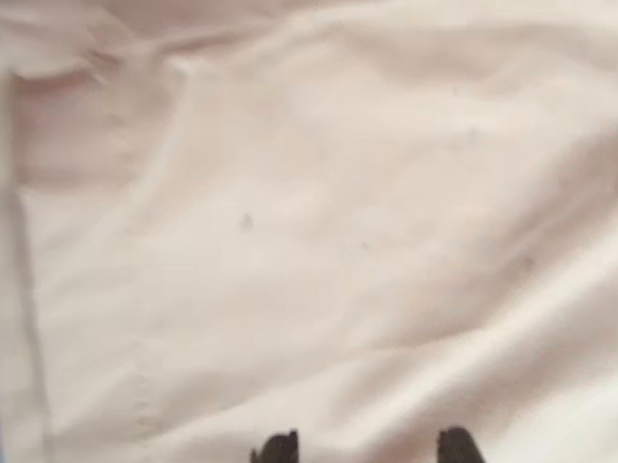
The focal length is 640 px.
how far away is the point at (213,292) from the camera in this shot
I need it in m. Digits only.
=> 0.180
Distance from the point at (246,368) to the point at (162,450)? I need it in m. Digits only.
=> 0.032
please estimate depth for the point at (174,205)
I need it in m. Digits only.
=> 0.167
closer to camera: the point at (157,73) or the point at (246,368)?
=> point at (157,73)
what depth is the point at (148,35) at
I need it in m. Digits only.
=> 0.147
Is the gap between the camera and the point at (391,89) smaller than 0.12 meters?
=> No.
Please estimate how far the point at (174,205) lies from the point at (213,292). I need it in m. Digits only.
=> 0.027
